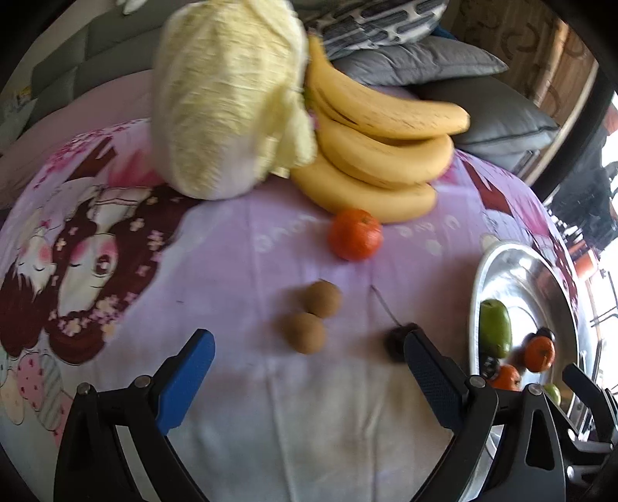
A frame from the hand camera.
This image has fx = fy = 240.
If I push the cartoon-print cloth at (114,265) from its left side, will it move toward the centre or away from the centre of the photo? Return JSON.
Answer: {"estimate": "toward the centre"}
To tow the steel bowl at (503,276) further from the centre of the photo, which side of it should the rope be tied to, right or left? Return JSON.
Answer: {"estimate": "right"}
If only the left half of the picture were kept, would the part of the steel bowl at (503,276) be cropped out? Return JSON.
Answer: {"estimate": "yes"}
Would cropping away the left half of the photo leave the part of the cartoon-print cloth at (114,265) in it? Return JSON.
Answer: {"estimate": "no"}
